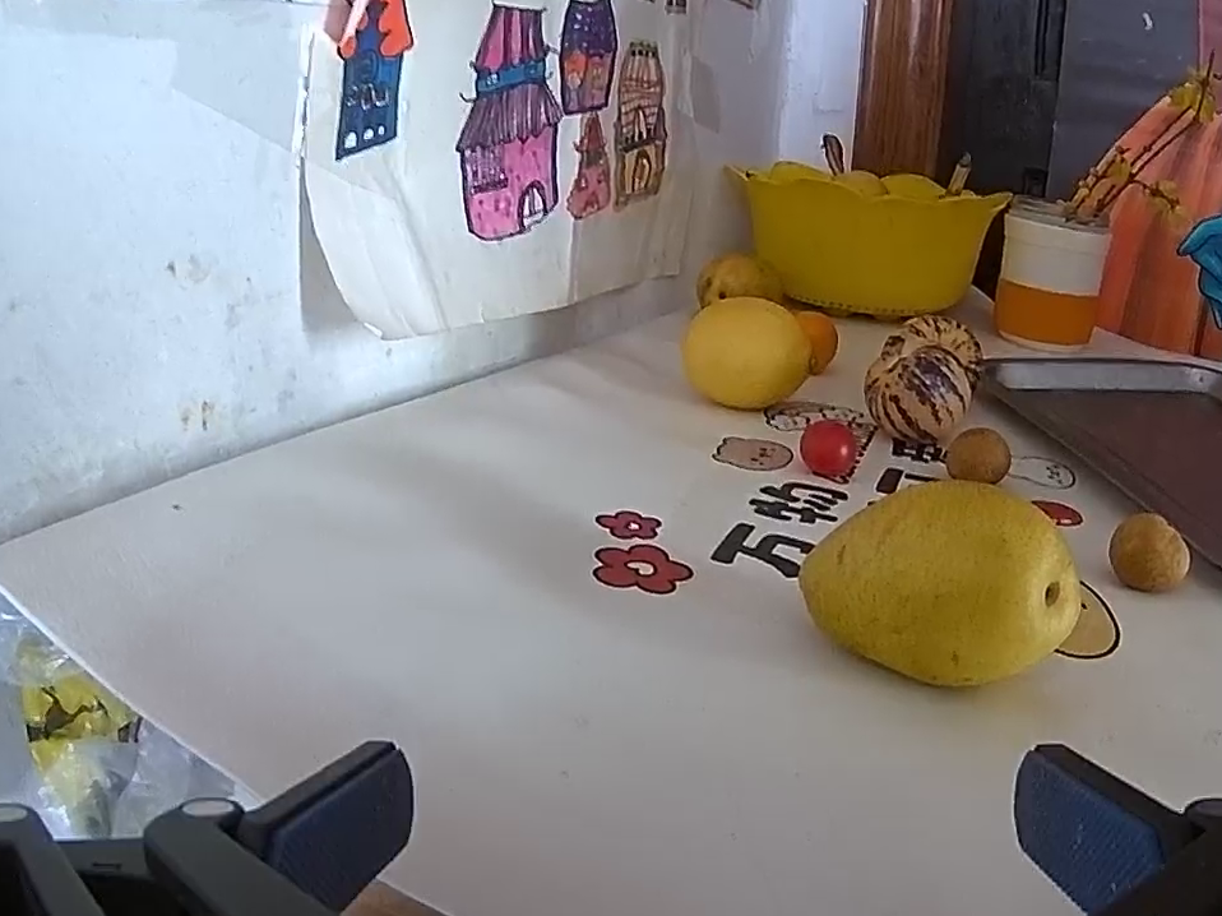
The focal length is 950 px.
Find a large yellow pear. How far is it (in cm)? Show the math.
Location: (949, 584)
Edge pixels: (820, 628), (1066, 546)
Apparent size = √((1066 − 820)² + (628 − 546)²) = 259 px
True size ≈ 6.6 cm
Distance from the camera = focal length × true size ÷ apparent size = 950 × 6.6 ÷ 259 = 24.2 cm
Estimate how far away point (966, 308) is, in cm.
74.9
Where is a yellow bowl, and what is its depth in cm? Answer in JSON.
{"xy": [843, 245], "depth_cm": 62.5}
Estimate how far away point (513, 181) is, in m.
0.413
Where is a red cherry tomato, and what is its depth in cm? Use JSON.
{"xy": [829, 447], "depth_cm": 37.5}
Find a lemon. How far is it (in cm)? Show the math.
Location: (744, 348)
Edge pixels: (683, 353), (810, 353)
Apparent size = 810 − 683 = 127 px
True size ≈ 6.0 cm
Distance from the camera = focal length × true size ÷ apparent size = 950 × 6.0 ÷ 127 = 44.9 cm
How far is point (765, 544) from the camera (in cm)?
31.7
